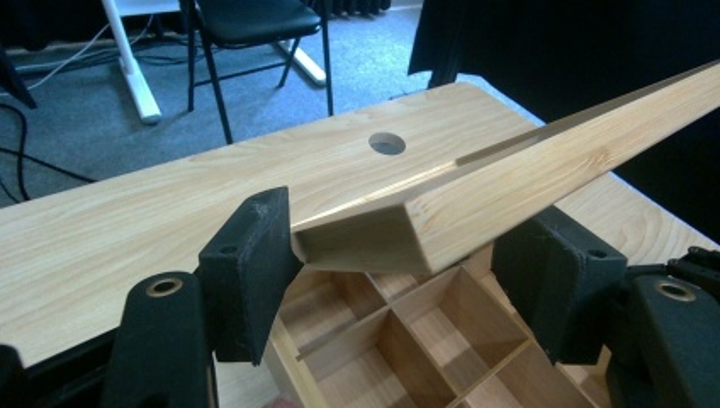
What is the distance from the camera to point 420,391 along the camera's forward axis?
258 millimetres

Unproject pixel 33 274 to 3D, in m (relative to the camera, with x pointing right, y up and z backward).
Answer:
(-0.279, -0.060, -0.312)

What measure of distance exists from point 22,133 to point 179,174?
1287mm

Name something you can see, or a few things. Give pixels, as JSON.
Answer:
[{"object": "lid", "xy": [525, 170]}]

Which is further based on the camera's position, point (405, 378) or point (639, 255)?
point (639, 255)

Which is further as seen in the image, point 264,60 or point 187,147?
point 264,60

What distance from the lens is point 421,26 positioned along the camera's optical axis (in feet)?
4.465

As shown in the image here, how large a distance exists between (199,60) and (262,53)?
303 millimetres

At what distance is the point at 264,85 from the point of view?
64.27 inches

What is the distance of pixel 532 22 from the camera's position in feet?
3.943

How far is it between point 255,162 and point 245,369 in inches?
9.48

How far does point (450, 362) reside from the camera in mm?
297

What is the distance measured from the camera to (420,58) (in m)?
1.453

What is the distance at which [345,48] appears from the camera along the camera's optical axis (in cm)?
199.1

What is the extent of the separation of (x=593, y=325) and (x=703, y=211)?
114.8 cm

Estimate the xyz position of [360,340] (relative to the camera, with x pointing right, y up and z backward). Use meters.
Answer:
(0.000, -0.098, -0.264)

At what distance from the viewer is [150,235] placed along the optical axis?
1.153 ft

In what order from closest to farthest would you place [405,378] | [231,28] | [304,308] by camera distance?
1. [405,378]
2. [304,308]
3. [231,28]
